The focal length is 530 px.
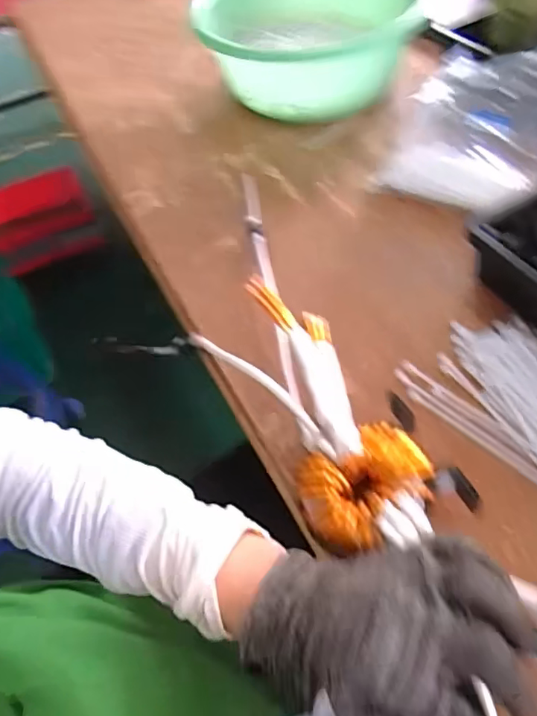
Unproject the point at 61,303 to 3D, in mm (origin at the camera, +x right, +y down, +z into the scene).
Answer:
(-602, -164, 1613)

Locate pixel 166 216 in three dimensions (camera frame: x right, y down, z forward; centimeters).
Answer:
(-11.8, -16.7, 62.7)

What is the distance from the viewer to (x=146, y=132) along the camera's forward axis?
0.746m

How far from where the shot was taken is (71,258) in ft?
5.255

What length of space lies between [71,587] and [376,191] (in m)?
0.499

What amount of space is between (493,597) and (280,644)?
0.109 metres

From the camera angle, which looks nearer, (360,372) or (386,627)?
(386,627)

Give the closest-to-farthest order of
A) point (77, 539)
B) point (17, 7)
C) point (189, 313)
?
point (77, 539) < point (189, 313) < point (17, 7)

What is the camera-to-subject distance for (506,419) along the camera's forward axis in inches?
16.27

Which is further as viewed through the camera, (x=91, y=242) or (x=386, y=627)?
(x=91, y=242)

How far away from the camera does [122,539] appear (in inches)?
13.03

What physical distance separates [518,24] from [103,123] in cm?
59.7

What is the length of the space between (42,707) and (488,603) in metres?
0.306

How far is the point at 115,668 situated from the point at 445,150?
59.4 centimetres

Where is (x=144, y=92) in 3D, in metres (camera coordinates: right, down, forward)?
(-0.192, -0.413, 0.825)

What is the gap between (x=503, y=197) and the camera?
1.748 feet

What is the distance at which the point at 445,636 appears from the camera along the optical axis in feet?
0.831

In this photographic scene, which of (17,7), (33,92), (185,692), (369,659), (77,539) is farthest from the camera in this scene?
(33,92)

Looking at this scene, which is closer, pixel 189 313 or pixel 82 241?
pixel 189 313

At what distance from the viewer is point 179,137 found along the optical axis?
725mm

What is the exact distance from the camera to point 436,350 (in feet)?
1.519

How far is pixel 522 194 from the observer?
1.724 ft

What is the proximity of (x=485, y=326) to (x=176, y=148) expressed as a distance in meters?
0.484
